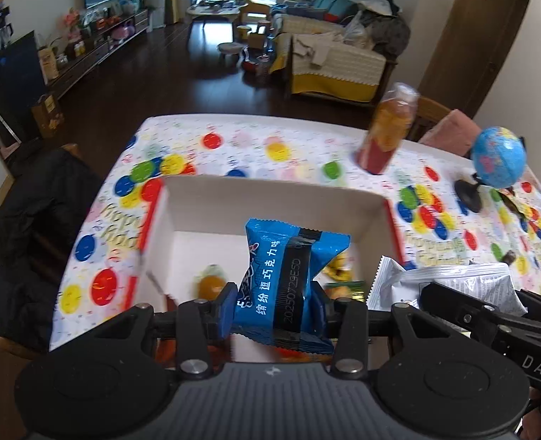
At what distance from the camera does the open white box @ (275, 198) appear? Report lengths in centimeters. 31.7 centimeters, roughly.
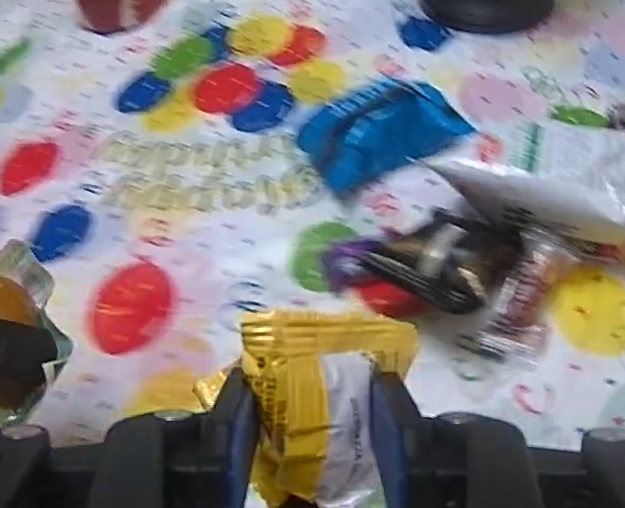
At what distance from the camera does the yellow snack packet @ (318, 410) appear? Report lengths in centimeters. 13.4 centimeters, roughly.
